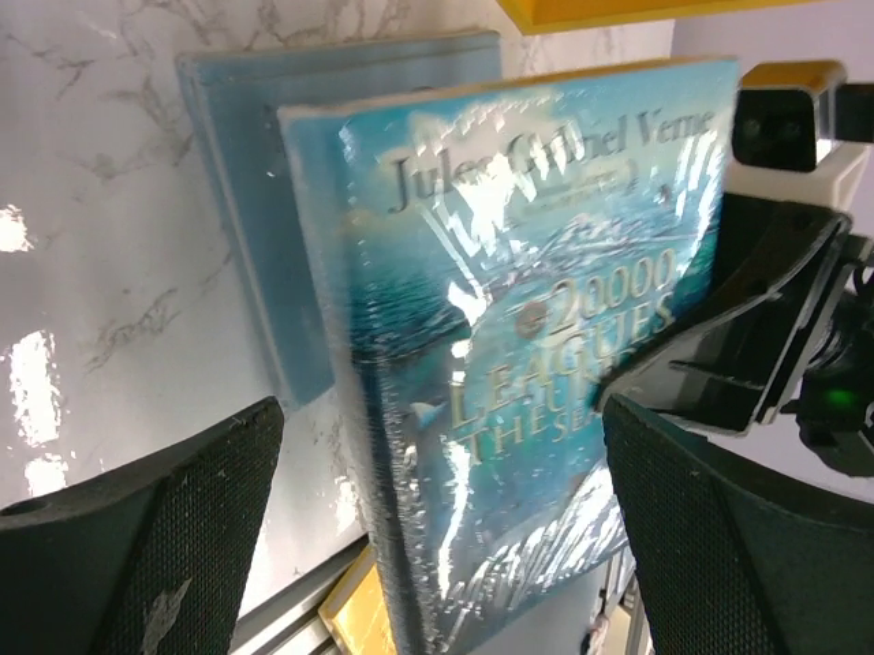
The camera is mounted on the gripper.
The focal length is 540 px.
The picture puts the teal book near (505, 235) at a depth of 16 centimeters.
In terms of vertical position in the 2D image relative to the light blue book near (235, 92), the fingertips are further down.
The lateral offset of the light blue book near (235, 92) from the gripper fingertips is 8 centimeters left.
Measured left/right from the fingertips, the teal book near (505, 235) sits 2 centimeters right.
